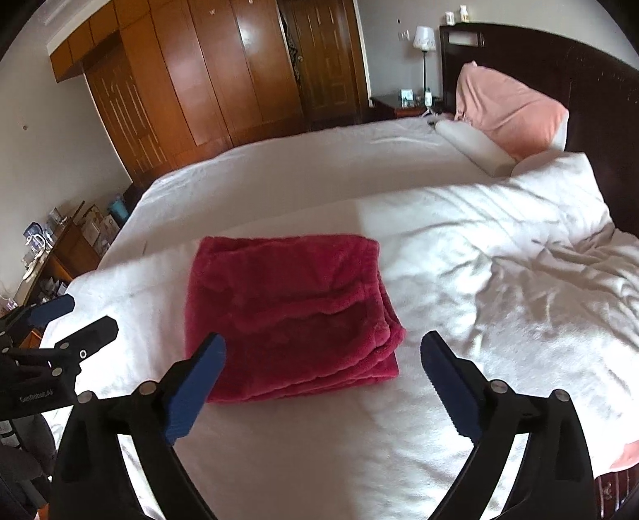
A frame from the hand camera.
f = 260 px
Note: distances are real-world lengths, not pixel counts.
How distant is the point at (x=456, y=405) from the point at (x=212, y=130)?

2866 mm

Estimate the distance from the camera to the point at (x=354, y=244).

307 mm

What's the distance to the point at (x=456, y=405) from the camera position?

75 mm

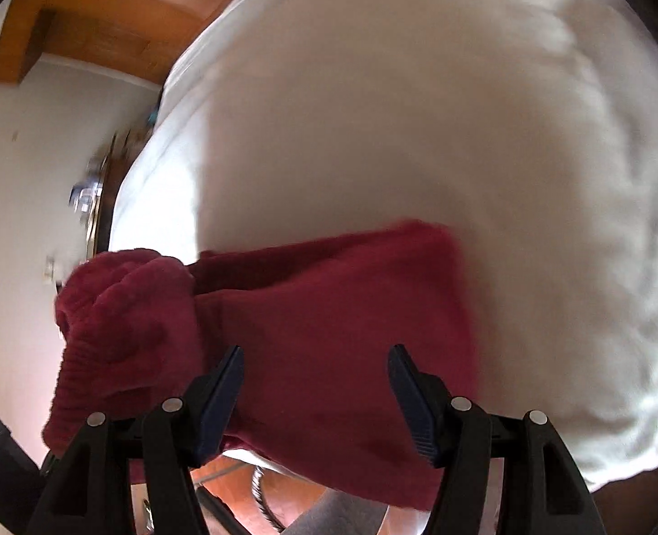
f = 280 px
How distant is the point at (x=543, y=340) from the point at (x=556, y=278)?

47 mm

Estimate the distance from the camera to the point at (x=556, y=278).

157 mm

What's the distance to the point at (x=502, y=362) from the camera position?

175 mm

